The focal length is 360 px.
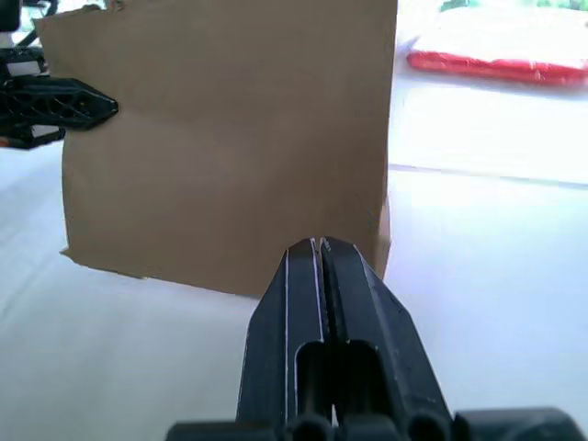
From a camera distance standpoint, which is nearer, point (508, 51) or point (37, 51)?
point (37, 51)

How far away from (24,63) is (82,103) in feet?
0.174

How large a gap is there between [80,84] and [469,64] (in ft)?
1.344

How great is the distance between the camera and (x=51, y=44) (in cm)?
18.3

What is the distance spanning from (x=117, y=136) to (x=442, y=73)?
38.7 centimetres

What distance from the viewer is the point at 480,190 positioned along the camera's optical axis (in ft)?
0.937

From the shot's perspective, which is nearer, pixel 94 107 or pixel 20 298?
pixel 94 107

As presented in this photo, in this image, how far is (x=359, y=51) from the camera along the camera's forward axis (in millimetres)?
120

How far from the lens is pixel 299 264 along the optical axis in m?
0.078

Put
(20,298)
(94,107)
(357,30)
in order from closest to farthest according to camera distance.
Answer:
(357,30)
(94,107)
(20,298)

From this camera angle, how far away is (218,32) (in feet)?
0.444

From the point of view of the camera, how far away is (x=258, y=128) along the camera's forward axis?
0.140m

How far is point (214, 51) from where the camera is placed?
5.44 inches

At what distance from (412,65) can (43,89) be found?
0.404 metres

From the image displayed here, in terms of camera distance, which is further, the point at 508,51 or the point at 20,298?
the point at 508,51

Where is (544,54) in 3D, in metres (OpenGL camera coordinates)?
(0.284, 0.182, -0.394)

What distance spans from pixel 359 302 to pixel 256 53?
0.103m

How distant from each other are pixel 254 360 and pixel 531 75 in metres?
0.468

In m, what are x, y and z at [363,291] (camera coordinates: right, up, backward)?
(0.014, -0.014, -0.069)

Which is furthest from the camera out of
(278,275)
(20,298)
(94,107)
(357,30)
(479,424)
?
(20,298)

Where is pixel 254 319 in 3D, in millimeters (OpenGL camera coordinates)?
(-6, -19, -69)

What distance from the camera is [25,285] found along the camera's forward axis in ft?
0.906

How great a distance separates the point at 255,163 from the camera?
145 millimetres
